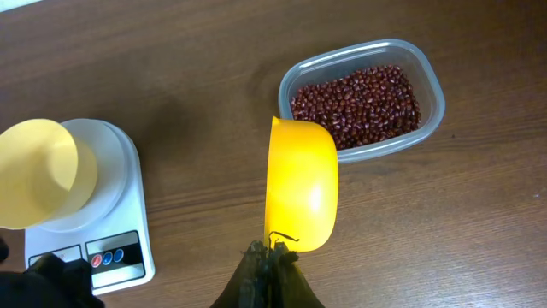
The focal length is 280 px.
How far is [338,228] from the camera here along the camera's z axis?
324 mm

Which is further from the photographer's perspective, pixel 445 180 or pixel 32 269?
pixel 445 180

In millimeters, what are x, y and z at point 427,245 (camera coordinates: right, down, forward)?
(175, 103, 308)

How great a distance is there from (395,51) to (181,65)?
0.288m

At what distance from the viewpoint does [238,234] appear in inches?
13.18

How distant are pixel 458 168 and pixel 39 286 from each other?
1.293 feet

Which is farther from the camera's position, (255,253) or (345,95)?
(345,95)

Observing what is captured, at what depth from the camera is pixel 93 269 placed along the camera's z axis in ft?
1.071

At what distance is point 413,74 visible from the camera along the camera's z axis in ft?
0.991

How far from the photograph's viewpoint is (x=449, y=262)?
0.302 meters

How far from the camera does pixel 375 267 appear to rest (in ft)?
1.013

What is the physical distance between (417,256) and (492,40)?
29.8 centimetres

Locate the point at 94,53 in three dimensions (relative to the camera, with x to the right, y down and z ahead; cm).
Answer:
(-27.7, -15.7, 43.1)

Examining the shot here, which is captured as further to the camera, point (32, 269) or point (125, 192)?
point (125, 192)

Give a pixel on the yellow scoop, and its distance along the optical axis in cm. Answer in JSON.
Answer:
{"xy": [302, 181], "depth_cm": 9.7}

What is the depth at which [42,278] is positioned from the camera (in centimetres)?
16.0

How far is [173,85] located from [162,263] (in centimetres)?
24.1

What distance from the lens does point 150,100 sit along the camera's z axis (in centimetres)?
39.7
